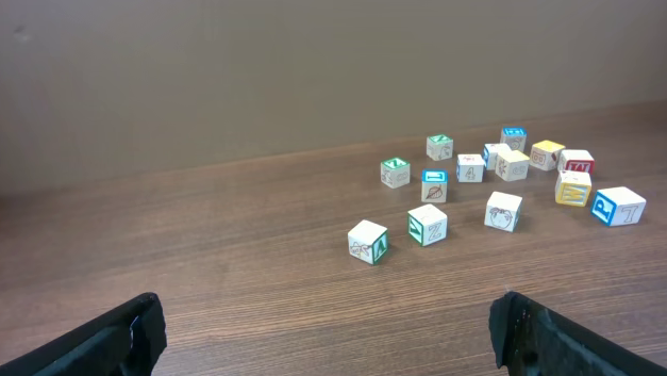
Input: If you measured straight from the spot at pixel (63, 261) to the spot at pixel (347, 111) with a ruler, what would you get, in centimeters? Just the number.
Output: 46.2
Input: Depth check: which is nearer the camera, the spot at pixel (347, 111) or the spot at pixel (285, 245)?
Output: spot at pixel (285, 245)
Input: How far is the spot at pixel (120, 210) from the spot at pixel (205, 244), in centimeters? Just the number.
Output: 19.4
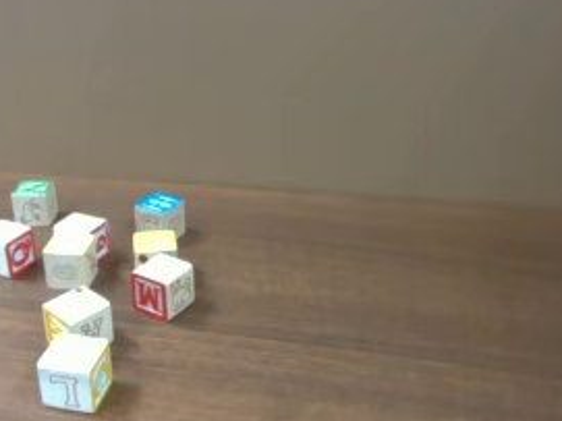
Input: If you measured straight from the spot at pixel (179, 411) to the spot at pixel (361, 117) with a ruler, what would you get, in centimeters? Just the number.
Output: 34.1
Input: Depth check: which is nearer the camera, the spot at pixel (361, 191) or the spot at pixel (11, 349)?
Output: spot at pixel (11, 349)
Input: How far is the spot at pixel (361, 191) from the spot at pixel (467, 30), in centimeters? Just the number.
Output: 17.2
